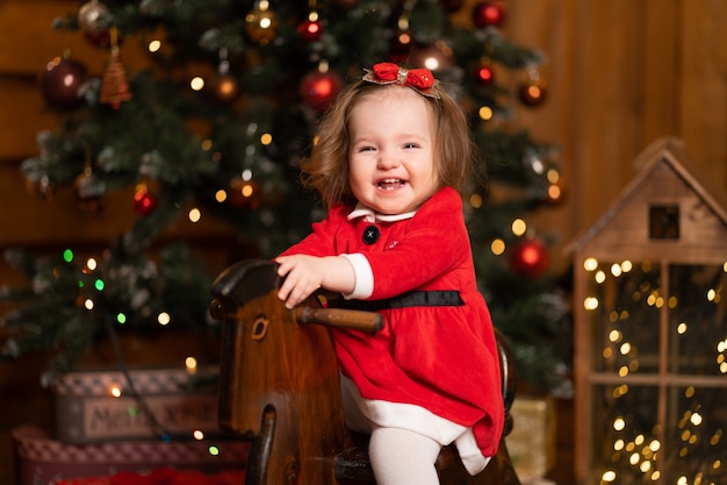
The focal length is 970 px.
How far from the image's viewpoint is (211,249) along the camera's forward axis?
3.22 meters

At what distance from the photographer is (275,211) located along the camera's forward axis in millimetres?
2541

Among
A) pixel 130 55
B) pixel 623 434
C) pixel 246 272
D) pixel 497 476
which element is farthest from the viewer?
pixel 130 55

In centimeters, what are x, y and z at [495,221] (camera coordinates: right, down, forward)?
(34, -5, 252)

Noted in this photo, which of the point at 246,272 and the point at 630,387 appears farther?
the point at 630,387

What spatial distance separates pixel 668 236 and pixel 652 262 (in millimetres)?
64

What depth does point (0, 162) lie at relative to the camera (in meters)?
2.63

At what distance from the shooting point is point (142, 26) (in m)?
2.16

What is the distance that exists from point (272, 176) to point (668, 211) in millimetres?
856

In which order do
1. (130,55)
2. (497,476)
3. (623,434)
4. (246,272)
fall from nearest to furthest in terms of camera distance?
(246,272) < (497,476) < (623,434) < (130,55)

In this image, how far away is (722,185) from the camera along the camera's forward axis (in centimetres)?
293

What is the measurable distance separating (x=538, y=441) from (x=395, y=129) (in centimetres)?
108

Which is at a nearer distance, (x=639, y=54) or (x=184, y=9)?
(x=184, y=9)

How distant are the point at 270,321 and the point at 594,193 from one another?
2239mm

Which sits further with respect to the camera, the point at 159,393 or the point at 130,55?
the point at 130,55

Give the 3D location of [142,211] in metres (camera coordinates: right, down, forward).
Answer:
(-0.47, -0.07, 2.08)

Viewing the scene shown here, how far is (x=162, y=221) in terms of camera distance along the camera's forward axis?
2160 millimetres

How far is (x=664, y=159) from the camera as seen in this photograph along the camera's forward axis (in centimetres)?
197

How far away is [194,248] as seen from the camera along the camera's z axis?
10.4 feet

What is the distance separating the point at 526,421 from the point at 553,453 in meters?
0.17

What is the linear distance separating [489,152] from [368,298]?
108 cm

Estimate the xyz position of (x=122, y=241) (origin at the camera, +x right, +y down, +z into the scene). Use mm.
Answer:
(-550, -3, 2225)

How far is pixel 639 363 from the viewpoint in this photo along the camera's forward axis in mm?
2004
